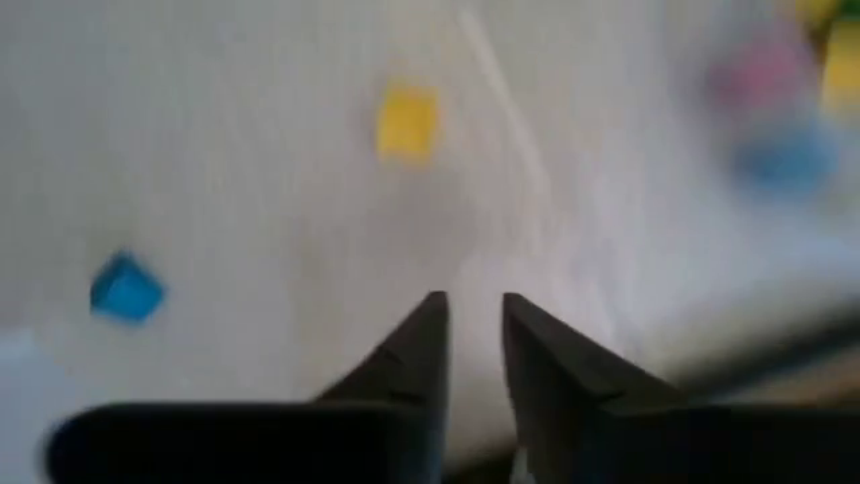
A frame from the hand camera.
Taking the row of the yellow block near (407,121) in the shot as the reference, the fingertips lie below it.
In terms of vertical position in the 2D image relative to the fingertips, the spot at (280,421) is further down.
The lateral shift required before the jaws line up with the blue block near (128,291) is 195 mm to the left.
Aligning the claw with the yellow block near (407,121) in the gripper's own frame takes 23 mm to the left and 32 mm up.
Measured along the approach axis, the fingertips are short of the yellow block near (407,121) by 160 mm.
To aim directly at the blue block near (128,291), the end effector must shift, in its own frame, down.
